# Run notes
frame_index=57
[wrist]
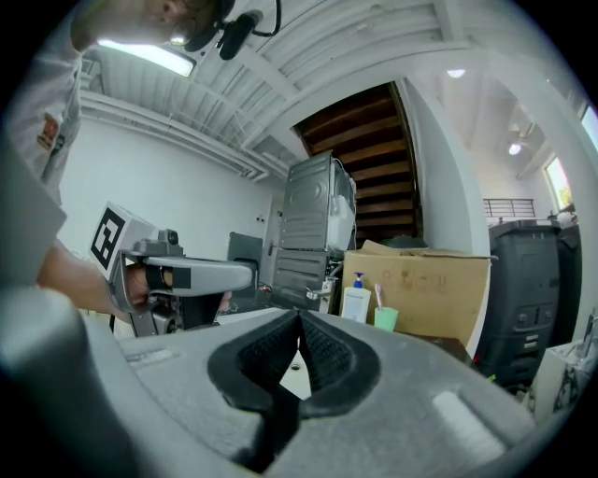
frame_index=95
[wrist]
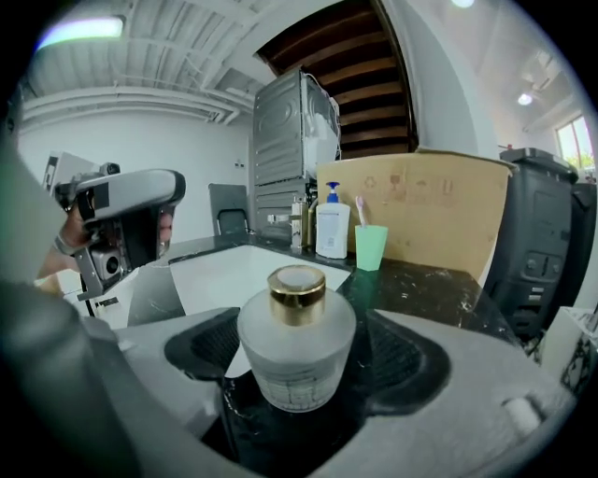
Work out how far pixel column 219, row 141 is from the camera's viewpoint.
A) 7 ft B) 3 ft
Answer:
A)
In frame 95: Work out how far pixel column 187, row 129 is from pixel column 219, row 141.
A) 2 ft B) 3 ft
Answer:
A)
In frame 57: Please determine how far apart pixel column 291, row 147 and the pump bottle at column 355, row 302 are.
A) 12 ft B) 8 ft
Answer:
B)
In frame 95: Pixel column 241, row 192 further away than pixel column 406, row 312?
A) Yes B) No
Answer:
A)
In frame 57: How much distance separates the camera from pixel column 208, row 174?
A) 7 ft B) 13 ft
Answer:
A)
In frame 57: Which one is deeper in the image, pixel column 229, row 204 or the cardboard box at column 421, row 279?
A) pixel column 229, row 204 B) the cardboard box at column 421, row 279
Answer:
A)
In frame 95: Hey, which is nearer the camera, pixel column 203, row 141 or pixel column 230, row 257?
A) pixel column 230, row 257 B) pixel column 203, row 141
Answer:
A)
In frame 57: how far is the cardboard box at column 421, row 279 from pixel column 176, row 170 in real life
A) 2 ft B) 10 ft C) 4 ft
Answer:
B)
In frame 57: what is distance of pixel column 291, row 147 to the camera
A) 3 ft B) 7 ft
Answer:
B)
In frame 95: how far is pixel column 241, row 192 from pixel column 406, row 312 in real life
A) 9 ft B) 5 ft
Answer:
A)
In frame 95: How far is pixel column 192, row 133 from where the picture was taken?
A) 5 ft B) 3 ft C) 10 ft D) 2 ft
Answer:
A)
